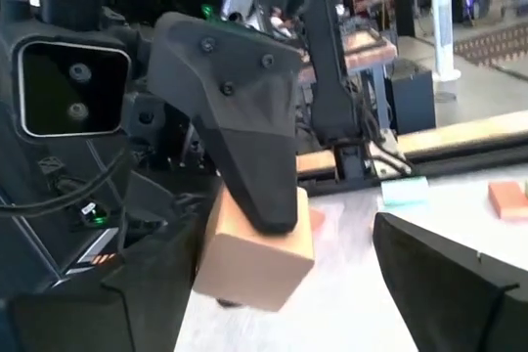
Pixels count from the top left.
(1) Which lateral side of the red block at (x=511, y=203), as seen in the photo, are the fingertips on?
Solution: Left
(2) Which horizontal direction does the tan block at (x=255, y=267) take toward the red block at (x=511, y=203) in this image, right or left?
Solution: Right
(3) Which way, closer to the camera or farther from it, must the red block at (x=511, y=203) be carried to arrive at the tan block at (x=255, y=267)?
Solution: Closer
